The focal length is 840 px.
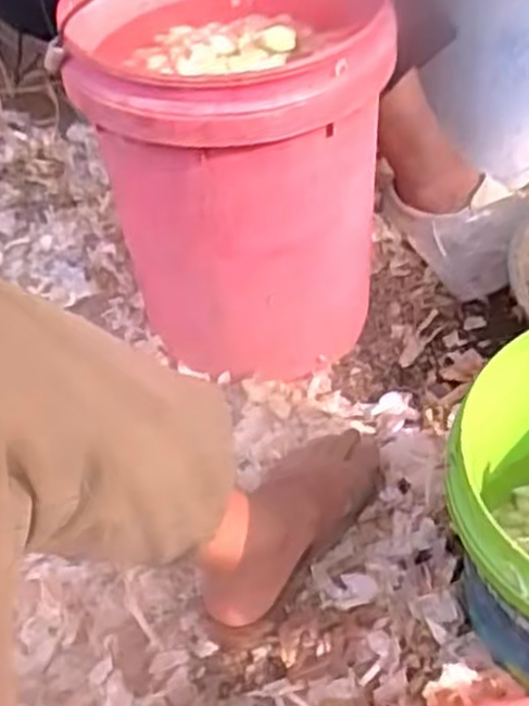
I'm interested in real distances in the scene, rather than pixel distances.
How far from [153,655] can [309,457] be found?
247 millimetres

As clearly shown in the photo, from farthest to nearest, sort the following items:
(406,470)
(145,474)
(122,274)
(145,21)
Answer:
1. (122,274)
2. (145,21)
3. (406,470)
4. (145,474)

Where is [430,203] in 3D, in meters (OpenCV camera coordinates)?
(0.217, -0.191, 1.116)

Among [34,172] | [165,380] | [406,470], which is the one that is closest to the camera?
[165,380]

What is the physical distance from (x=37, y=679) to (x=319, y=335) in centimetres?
46.0

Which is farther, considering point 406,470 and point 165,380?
point 406,470

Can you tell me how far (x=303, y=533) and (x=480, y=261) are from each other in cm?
47.8

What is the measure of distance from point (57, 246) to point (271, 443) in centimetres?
52.4

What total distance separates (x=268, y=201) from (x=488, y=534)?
39.2 cm

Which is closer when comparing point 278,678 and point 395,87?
point 278,678

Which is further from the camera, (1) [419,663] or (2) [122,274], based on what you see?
(2) [122,274]

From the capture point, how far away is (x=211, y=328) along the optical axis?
923 mm

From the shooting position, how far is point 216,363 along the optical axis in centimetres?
95.1

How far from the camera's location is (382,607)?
72.5 centimetres

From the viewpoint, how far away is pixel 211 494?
613mm

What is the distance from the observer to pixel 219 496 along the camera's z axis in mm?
629

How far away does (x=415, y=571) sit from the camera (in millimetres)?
760

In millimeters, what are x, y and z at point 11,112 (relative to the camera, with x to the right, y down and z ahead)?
(-418, -392, 1466)

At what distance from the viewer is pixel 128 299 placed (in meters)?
1.14

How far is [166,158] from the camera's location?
775 mm

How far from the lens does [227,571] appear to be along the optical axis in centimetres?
71.5

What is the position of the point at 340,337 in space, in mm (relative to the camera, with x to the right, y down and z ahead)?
(88, -16, 973)

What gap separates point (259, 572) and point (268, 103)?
0.39 meters
